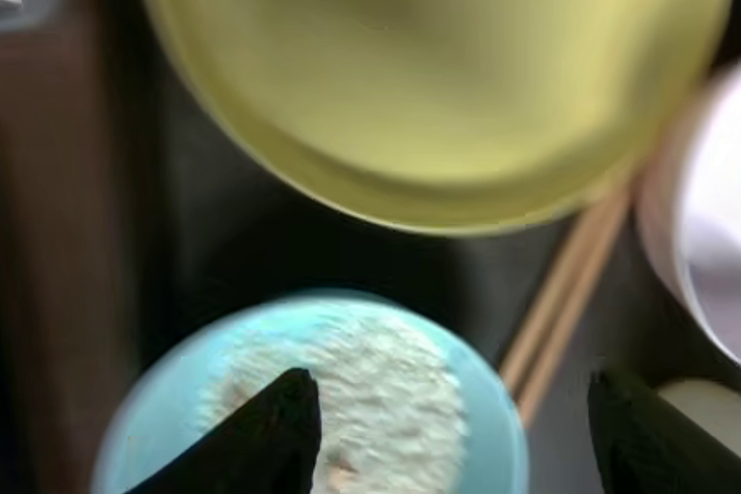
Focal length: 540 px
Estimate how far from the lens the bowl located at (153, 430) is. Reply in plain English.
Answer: I'd say 0.164 metres.
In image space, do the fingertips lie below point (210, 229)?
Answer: Yes.
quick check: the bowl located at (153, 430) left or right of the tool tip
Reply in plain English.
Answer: Left, that's it.
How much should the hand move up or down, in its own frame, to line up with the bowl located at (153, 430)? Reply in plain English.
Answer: Just 0.062 metres down.
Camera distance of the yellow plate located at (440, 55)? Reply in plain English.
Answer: 0.188 metres from the camera.
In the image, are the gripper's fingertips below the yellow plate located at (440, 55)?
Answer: Yes.
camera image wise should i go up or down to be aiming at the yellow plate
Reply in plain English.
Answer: Up, as the camera sees it.
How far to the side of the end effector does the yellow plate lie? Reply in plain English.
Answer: From here, 0.003 metres to the left.
